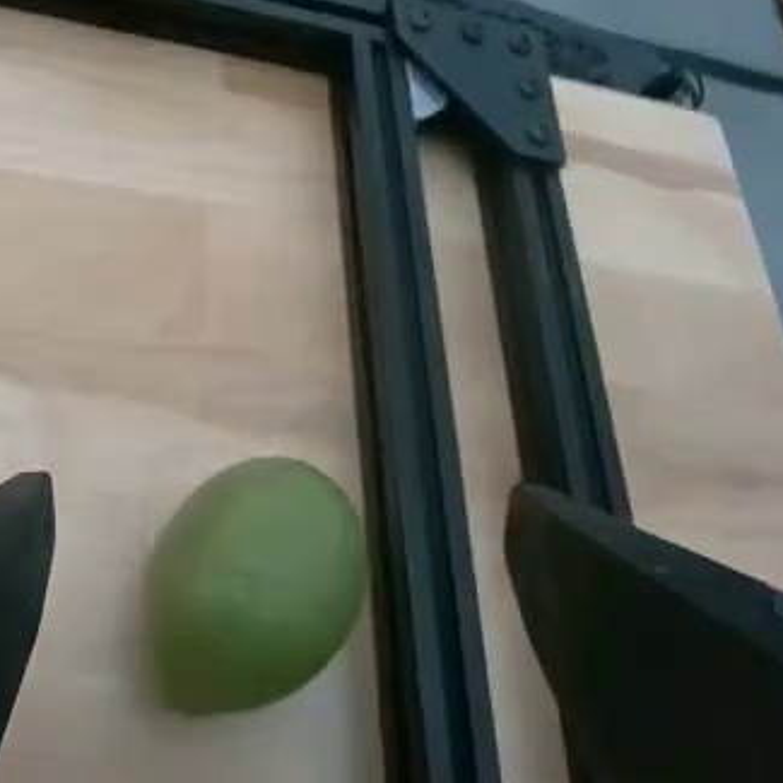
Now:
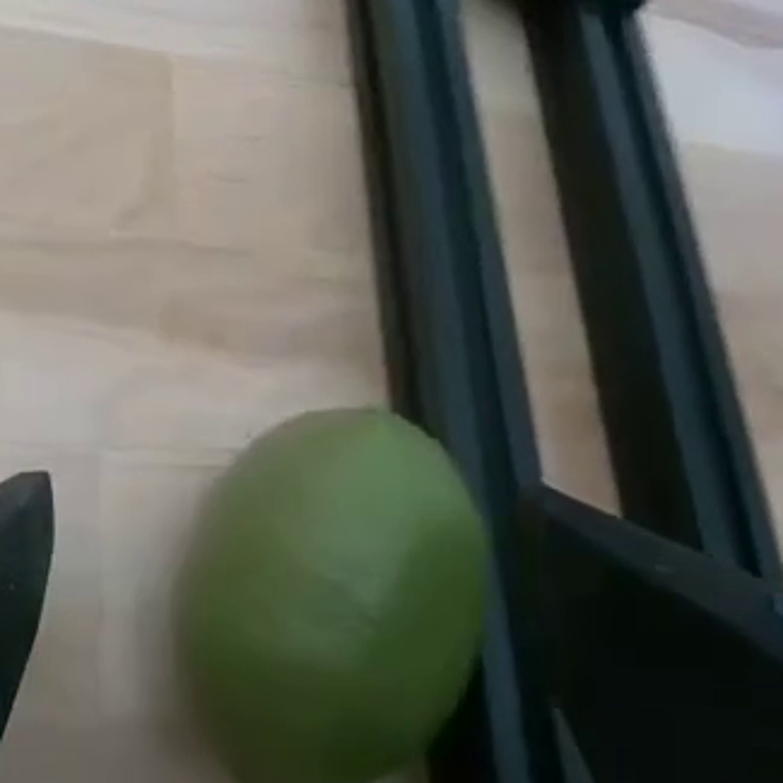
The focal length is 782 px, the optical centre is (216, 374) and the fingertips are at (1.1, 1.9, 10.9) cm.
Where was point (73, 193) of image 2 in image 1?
[132, 309]
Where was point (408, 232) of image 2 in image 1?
[377, 345]
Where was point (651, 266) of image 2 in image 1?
[560, 370]
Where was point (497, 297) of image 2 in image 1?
[440, 395]
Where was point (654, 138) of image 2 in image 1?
[566, 270]
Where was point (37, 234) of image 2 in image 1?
[106, 339]
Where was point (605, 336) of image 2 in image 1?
[525, 422]
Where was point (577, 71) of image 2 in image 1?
[510, 218]
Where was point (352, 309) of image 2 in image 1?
[336, 400]
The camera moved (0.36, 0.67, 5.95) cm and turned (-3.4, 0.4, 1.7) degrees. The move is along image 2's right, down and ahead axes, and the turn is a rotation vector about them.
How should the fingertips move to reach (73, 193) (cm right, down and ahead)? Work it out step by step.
Same point in image 1: (132, 309)
Lens distortion: small
Without the rotation = (132, 309) rotated by (3.4, -0.4, -1.7) degrees = (123, 265)
Shift in y = 265 - 193 = 72 px
Pixels from centre = 265 - 374 = -109 px
Depth = (focal length * move down - pixels from centre * move ahead) / shift = (782 * 0.67 - (-109) * 5.95) / 72 = (523.94 - (-648.55)) / 72 = 1172.49 / 72 = 16.3 cm
Right of the camera = (x - centre x) * depth / focal length = (73 - 216) * 16.3 / 782 = -3.0 cm
Down from the camera = (y - centre y) * depth / focal length = (193 - 374) * 16.3 / 782 = -3.8 cm
Offset = (right, down, depth) - fingertips = (-3.0, -3.8, 16.3) - (1.1, 1.9, 10.9) = (-4.1, -5.7, 5.4) cm
Is that point where the fingertips would close? no
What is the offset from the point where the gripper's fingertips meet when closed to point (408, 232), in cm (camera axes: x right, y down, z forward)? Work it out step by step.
Same point in image 1: (377, 345)
Lens distortion: small
Without the rotation = (377, 345) rotated by (3.4, -0.4, -1.7) degrees = (370, 294)
Shift in y = 294 - 232 = 62 px
Pixels from centre = 294 - 374 = -80 px
Depth = (focal length * move down - pixels from centre * move ahead) / shift = (782 * 0.67 - (-80) * 5.95) / 62 = (523.94 - (-476)) / 62 = 999.94 / 62 = 16.1 cm
Right of the camera = (x - centre x) * depth / focal length = (408 - 216) * 16.1 / 782 = 4.0 cm
Down from the camera = (y - centre y) * depth / focal length = (232 - 374) * 16.1 / 782 = -2.9 cm
Offset = (right, down, depth) - fingertips = (4.0, -2.9, 16.1) - (1.1, 1.9, 10.9) = (2.9, -4.8, 5.2) cm
Is that point where the fingertips would close? no
